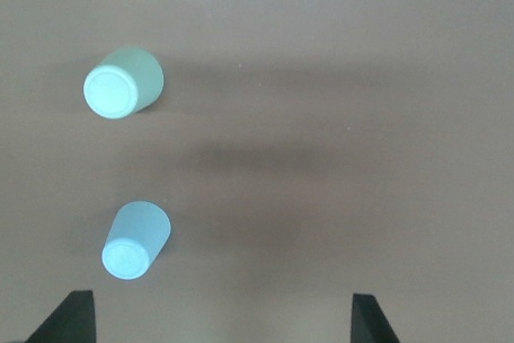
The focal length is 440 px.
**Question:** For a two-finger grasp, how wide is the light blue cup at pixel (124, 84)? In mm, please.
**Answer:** Around 70 millimeters across.

